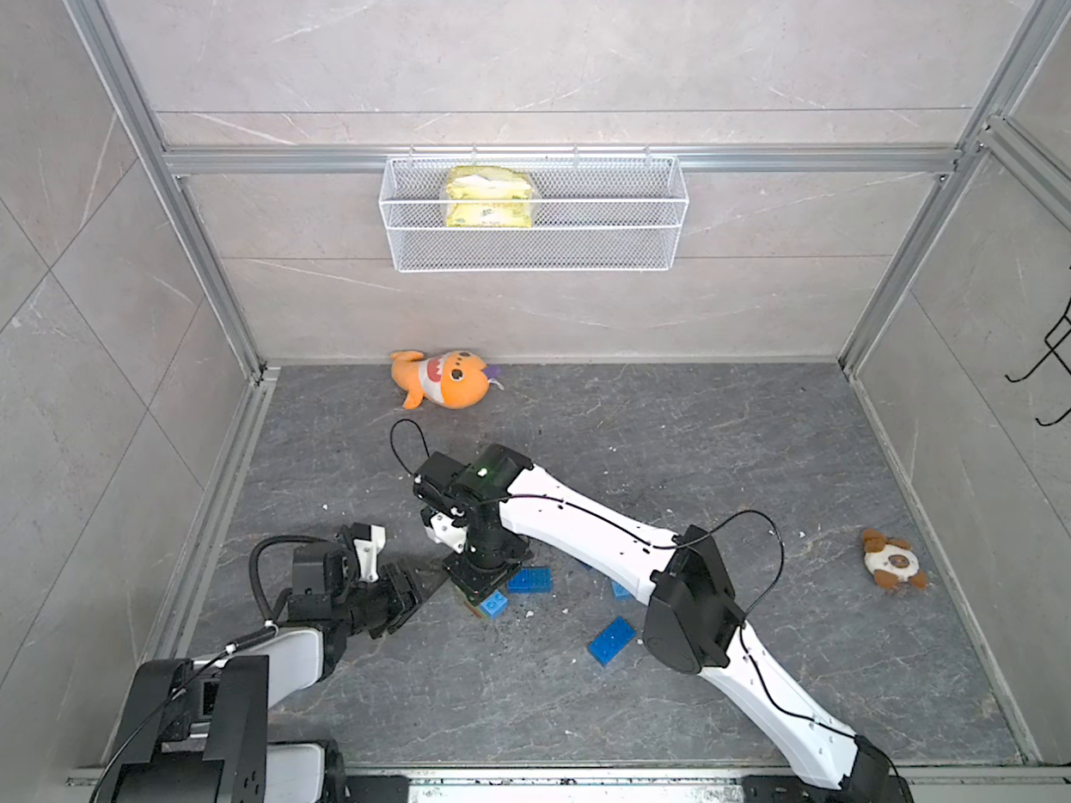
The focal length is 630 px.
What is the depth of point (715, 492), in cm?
104.9
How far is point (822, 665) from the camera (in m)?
0.869
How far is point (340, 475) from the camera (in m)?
1.071
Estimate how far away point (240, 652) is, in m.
0.536
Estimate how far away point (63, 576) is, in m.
0.770
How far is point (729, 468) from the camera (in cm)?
107.7
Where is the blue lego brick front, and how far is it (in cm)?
(613, 639), 86.8 cm
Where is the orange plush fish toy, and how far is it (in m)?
(457, 380), 1.084 m
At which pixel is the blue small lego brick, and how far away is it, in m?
(530, 579), 0.928 m
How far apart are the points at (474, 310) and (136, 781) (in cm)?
88.7
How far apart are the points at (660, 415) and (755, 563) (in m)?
0.314
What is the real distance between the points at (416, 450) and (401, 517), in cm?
13.3
